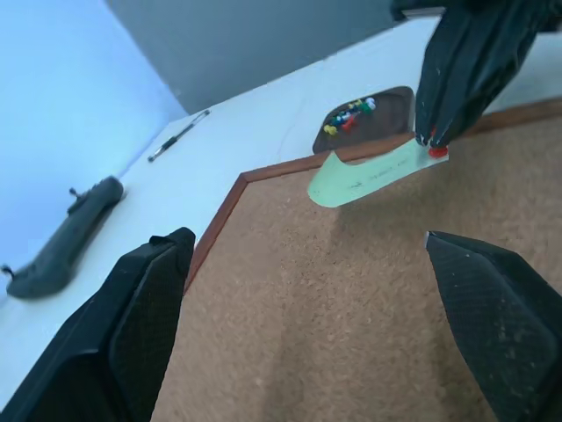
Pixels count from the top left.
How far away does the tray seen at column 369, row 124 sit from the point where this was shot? 12.0 inches
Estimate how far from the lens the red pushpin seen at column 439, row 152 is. 5.5 inches
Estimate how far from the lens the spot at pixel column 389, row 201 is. 8.6 inches
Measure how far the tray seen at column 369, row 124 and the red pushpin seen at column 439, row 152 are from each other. 6.8 inches
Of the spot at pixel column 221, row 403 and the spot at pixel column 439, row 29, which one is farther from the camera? the spot at pixel column 221, row 403
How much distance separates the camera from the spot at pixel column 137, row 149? 28.2 inches
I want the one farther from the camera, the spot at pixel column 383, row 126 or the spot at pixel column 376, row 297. the spot at pixel column 383, row 126
